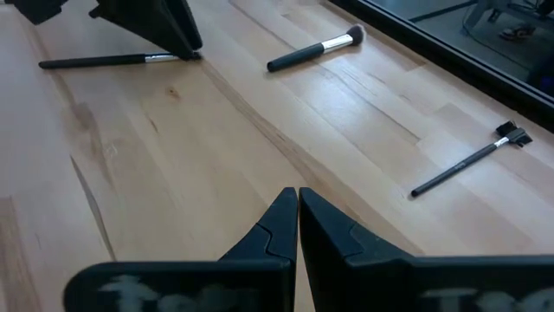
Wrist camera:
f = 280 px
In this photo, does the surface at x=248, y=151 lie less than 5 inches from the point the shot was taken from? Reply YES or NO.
NO

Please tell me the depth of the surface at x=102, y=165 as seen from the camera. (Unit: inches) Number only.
7.1

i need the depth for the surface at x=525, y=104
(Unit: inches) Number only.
10.7

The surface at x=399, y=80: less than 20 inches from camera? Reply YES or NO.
YES

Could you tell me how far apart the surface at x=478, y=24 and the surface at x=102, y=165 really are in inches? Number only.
130.7

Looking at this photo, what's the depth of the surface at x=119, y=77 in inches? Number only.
9.4

